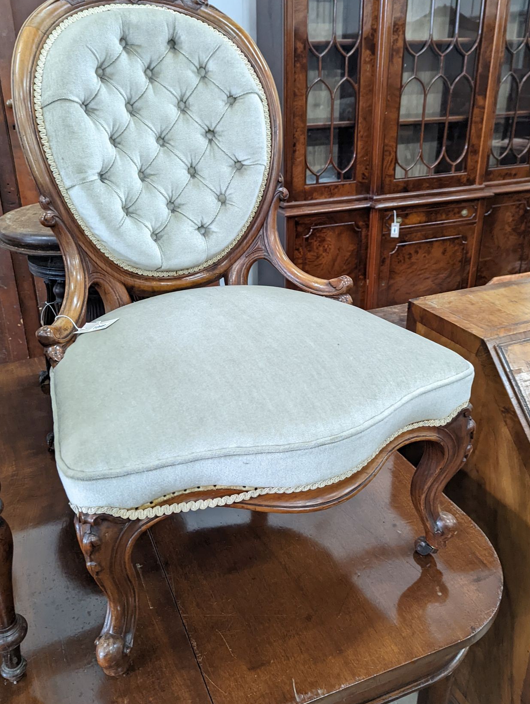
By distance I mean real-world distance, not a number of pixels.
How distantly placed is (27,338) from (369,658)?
6.26 feet

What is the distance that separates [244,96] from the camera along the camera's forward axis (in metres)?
1.03

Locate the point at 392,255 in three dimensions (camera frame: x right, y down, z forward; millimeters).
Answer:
(530, -402, 2409)

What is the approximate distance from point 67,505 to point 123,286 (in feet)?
1.32

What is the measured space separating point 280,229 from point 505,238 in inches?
46.4

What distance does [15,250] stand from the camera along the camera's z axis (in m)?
1.12

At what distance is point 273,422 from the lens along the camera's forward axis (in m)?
0.65

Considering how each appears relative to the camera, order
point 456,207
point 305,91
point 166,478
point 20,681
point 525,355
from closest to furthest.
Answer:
1. point 166,478
2. point 20,681
3. point 525,355
4. point 305,91
5. point 456,207

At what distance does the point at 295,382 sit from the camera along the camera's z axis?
27.6 inches

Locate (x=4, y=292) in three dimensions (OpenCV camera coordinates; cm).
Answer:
(-100, -23, 217)

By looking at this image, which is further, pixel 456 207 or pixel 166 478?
pixel 456 207

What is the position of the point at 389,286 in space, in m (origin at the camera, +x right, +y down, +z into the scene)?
(0.53, -0.28, 2.46)

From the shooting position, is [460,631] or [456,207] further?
[456,207]

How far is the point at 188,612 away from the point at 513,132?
8.28 ft

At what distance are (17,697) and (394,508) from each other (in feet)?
2.07

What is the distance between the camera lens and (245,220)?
42.2 inches

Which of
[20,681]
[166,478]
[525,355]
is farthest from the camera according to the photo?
[525,355]

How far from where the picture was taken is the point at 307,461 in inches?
26.4

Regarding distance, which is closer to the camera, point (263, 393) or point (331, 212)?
point (263, 393)

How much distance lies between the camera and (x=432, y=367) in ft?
2.51

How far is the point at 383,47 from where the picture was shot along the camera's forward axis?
2.09m

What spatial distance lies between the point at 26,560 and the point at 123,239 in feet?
1.75

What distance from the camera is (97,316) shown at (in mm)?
1361
